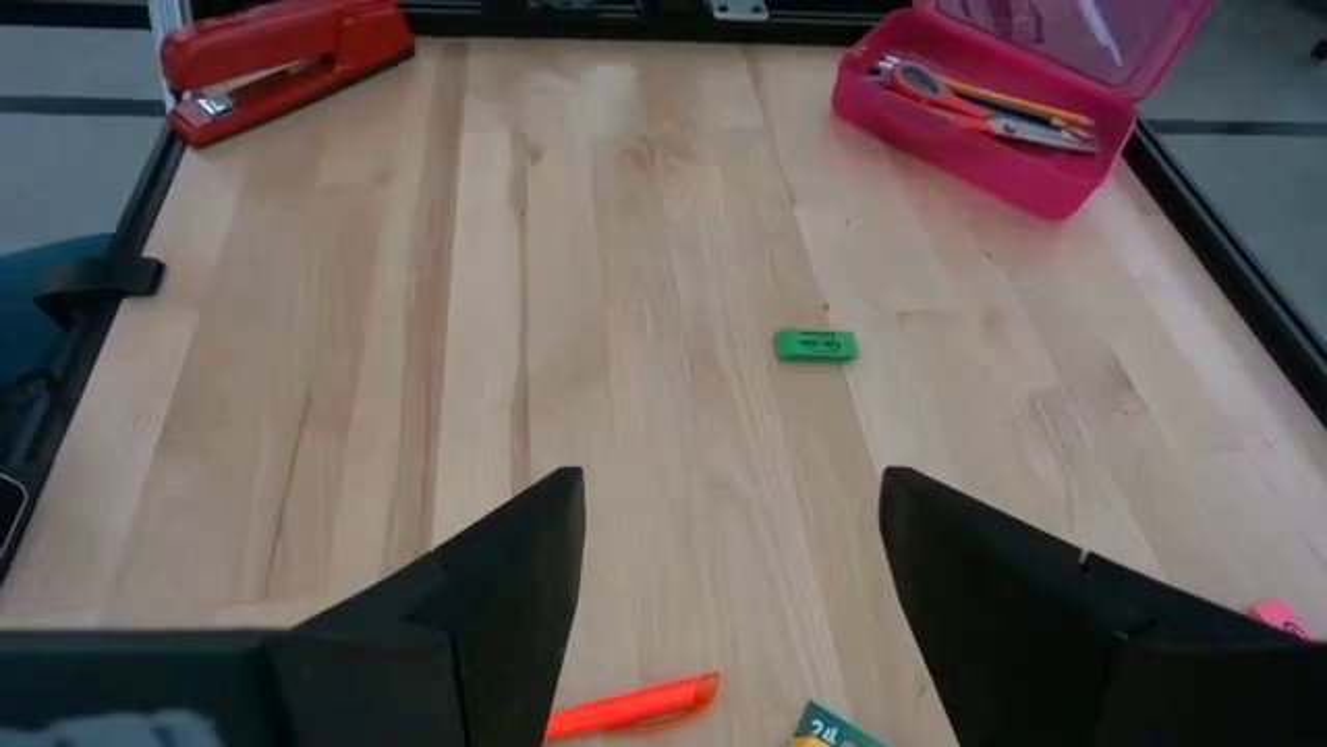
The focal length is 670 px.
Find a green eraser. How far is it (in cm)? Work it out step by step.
Pixel: (826, 345)
Opposite edges: (774, 344), (855, 344)
Size in pixels = 855 - 774 = 81 px
Actual size ≈ 5.0 cm
Depth = focal length · actual size / size in pixels = 670 · 5.0 / 81 = 41.4 cm
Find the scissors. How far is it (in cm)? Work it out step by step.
Pixel: (909, 81)
Opposite edges: (891, 72), (1067, 151)
Size in pixels = √((1067 - 891)² + (151 - 72)²) = 193 px
Actual size ≈ 15.8 cm
Depth = focal length · actual size / size in pixels = 670 · 15.8 / 193 = 54.8 cm
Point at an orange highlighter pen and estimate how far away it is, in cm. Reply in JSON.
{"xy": [656, 706], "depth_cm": 28.5}
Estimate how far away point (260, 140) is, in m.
0.467
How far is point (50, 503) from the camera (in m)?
0.317
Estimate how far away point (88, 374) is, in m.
0.355
